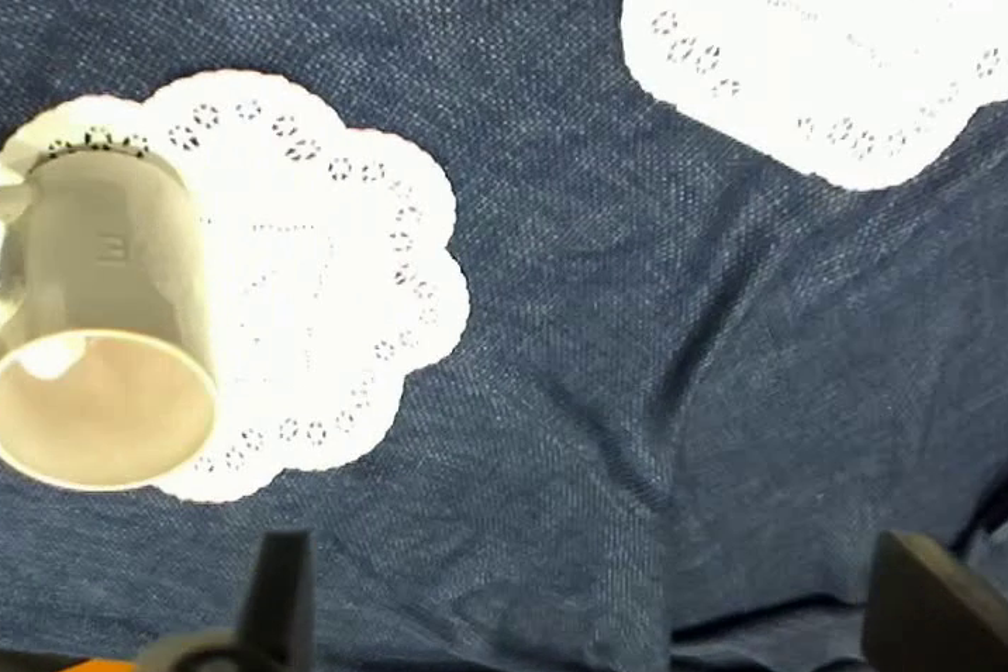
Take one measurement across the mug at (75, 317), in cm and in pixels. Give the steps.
Actual size ≈ 13.3 cm
Edges: (28, 175), (132, 487)
Size in the image = √((132 − 28)² + (487 − 175)²) = 329 px
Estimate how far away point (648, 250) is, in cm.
54.6
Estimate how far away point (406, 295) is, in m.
0.538
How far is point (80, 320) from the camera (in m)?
0.361
